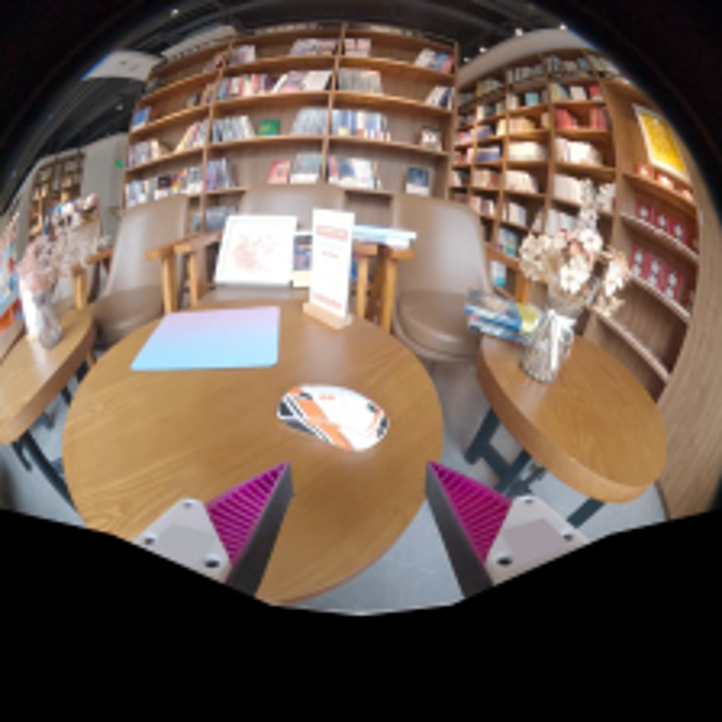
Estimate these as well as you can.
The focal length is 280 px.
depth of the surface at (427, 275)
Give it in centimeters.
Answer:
109.2 centimeters.
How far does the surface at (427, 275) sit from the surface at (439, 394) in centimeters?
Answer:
54.1 centimeters.
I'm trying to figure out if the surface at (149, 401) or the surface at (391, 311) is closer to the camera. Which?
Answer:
The surface at (149, 401).
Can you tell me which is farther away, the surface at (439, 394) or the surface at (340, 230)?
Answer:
The surface at (439, 394).
